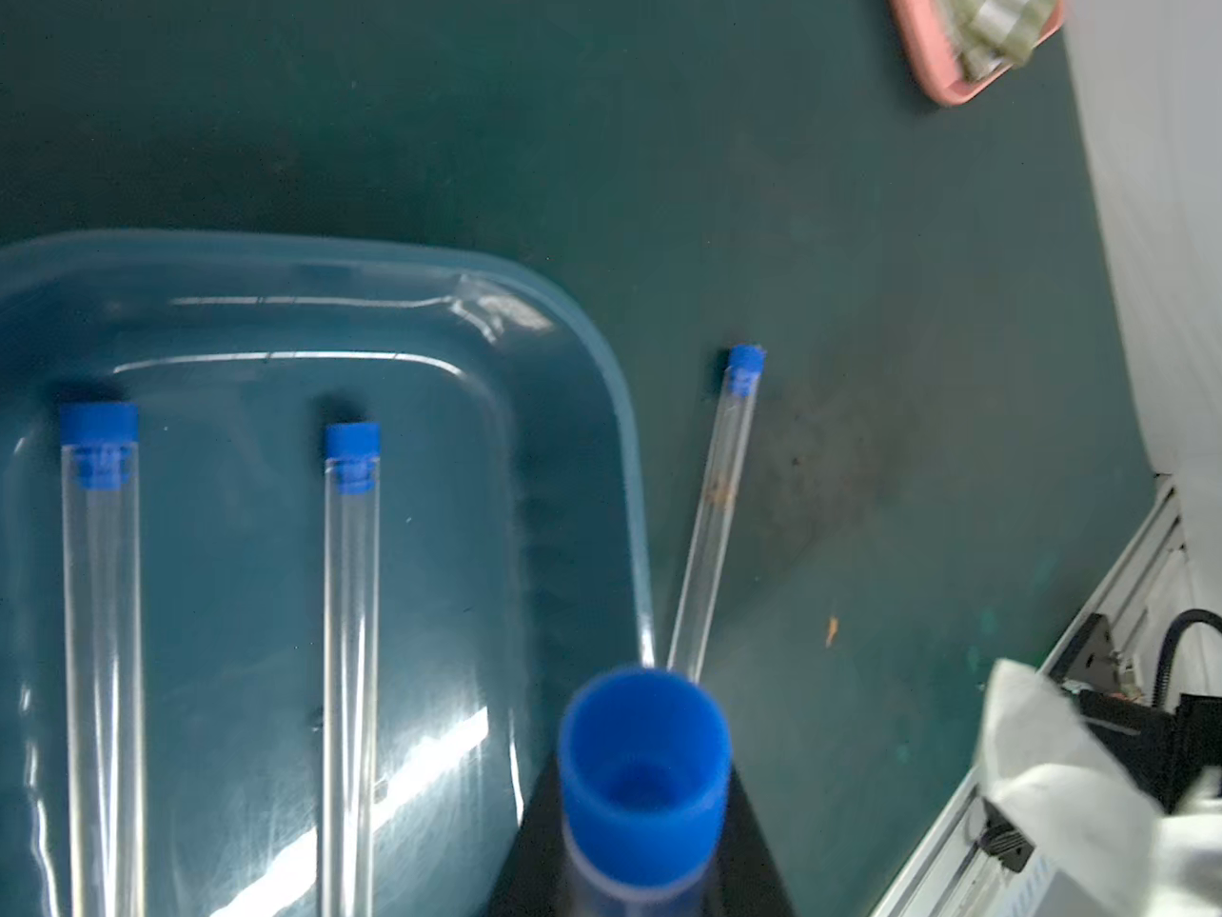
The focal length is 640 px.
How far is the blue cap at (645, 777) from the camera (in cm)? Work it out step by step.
Actual size ~ 1.8 cm
Edge pixels: (560, 767), (727, 787)
Apparent size = sqrt((727 - 560)**2 + (787 - 767)**2) = 168 px
Distance = focal length * actual size / apparent size = 640 * 1.8 / 168 = 6.9 cm
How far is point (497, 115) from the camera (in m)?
0.237
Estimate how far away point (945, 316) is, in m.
0.402
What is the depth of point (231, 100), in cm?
19.0
